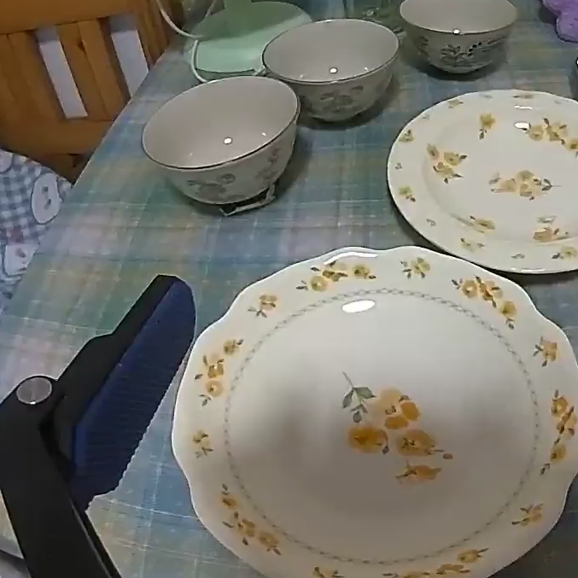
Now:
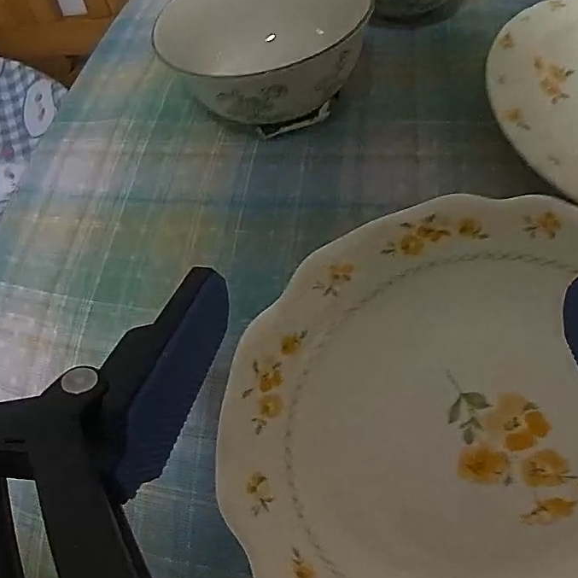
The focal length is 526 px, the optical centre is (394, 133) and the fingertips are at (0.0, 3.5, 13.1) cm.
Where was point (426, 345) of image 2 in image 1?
[329, 353]
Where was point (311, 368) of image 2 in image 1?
[246, 366]
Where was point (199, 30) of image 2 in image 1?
[175, 134]
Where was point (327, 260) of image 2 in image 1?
[258, 292]
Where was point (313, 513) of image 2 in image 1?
[241, 463]
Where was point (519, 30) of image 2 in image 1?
[419, 126]
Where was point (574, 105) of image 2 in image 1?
[464, 182]
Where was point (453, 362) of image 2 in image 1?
[349, 365]
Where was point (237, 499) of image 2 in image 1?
[186, 447]
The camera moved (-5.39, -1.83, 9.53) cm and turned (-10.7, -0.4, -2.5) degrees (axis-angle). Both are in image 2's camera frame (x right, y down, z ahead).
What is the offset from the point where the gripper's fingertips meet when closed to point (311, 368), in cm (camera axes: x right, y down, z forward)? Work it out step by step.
Match in image 1: (246, 366)
Lens distortion: too large to triangulate
Depth by eye ~ 19.5 cm
Right of the camera ~ -3.3 cm
Down from the camera ~ 9.5 cm
From the fingertips = (right, down, depth) - fingertips = (-3.3, 9.5, 19.5) - (0.0, 3.5, 13.1) = (-3.3, 6.0, 6.4) cm
Between the fingers? no
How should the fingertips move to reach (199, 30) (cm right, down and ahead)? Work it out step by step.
Match in image 1: (175, 134)
Lens distortion: too large to triangulate
Depth by eye ~ 29.1 cm
Right of the camera ~ -11.5 cm
Down from the camera ~ -6.1 cm
From the fingertips = (right, down, depth) - fingertips = (-11.5, -6.1, 29.1) - (0.0, 3.5, 13.1) = (-11.5, -9.6, 16.0) cm
Between the fingers? no
